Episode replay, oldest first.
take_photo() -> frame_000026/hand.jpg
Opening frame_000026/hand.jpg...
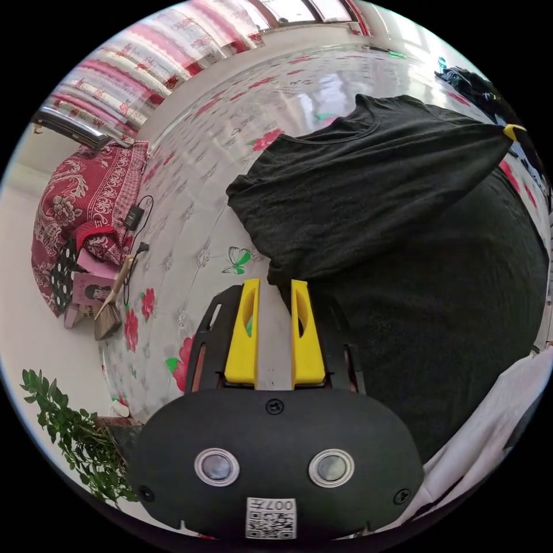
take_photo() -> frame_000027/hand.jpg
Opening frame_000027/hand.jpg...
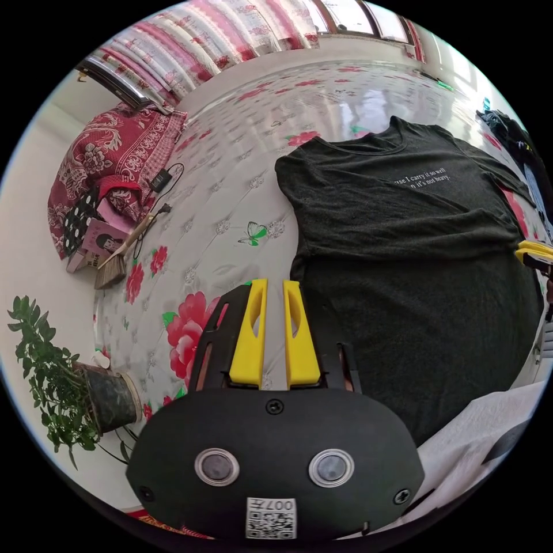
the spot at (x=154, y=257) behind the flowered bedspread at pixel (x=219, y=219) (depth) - 0.06m
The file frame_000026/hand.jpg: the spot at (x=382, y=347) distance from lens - 0.14m
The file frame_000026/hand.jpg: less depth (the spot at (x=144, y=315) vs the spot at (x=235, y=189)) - The spot at (x=235, y=189)
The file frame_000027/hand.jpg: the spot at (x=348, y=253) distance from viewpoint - 0.19m
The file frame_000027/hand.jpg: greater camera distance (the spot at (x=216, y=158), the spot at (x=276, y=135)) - The spot at (x=216, y=158)
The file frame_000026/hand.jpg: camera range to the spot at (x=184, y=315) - 0.26m
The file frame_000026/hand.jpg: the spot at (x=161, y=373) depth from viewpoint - 0.27m
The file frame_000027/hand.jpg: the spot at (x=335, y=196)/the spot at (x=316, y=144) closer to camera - The spot at (x=335, y=196)
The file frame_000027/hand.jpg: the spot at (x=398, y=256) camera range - 0.17m
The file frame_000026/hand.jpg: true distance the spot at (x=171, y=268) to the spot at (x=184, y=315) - 0.12m
